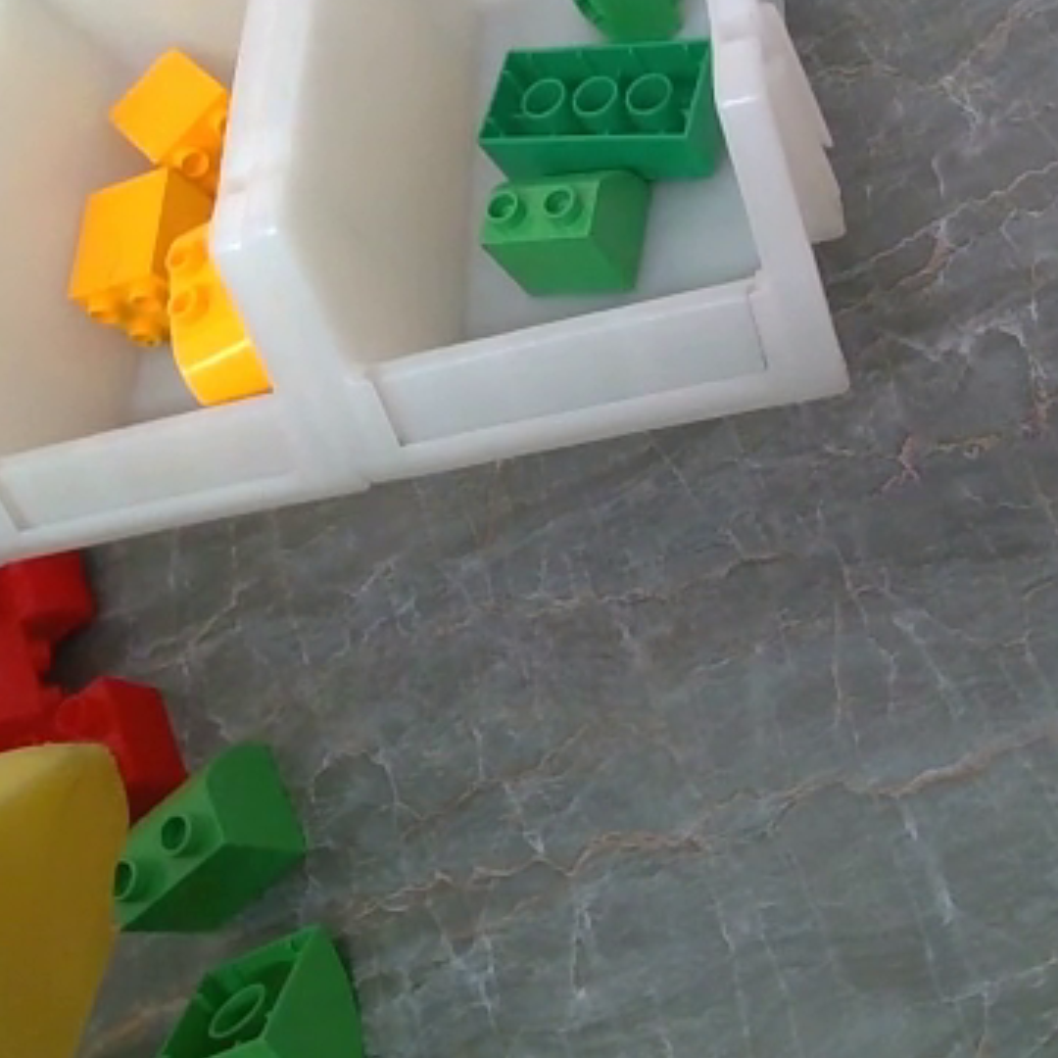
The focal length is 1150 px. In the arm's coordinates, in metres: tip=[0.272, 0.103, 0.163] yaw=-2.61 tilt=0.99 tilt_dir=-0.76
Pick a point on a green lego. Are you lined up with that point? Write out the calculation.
Green lego: pixel (562, 233)
Going straight down, the gripper lands at: (1009, 896)
Gap right in the picture: about -0.084 m
Gap up in the picture: about 0.148 m
Picture right, in the arm's axes = (cos(yaw), sin(yaw)) = (cos(-2.61), sin(-2.61)) = (-0.862, -0.507)
Picture up, in the arm's axes = (-sin(yaw), cos(yaw)) = (0.507, -0.862)
Move = gap right * picture right + gap up * picture up = -0.084 * (-0.862, -0.507) + 0.148 * (0.507, -0.862) = (0.147, -0.085) m
New position = tip + move = (0.272, 0.103) + (0.147, -0.085) = (0.419, 0.018) m
Distance to move = sqrt(0.147^2 + (-0.085)^2) = 0.170 m
Lined up (within 0.02 m)? 0.170 >= 0.02, so no
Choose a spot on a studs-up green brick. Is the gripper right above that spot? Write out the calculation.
Studs-up green brick: pixel (224, 836)
Going straight down, the gripper lands at: (1009, 896)
Gap right in the picture: about -0.163 m
Gap up in the picture: about 0.013 m
Picture right, in the arm's axes = (cos(yaw), sin(yaw)) = (cos(-2.61), sin(-2.61)) = (-0.862, -0.507)
Picture up, in the arm's axes = (-sin(yaw), cos(yaw)) = (0.507, -0.862)
Move = gap right * picture right + gap up * picture up = -0.163 * (-0.862, -0.507) + 0.013 * (0.507, -0.862) = (0.147, 0.071) m
New position = tip + move = (0.272, 0.103) + (0.147, 0.071) = (0.419, 0.174) m
Distance to move = sqrt(0.147^2 + 0.071^2) = 0.163 m
Lined up (within 0.02 m)? 0.163 >= 0.02, so no
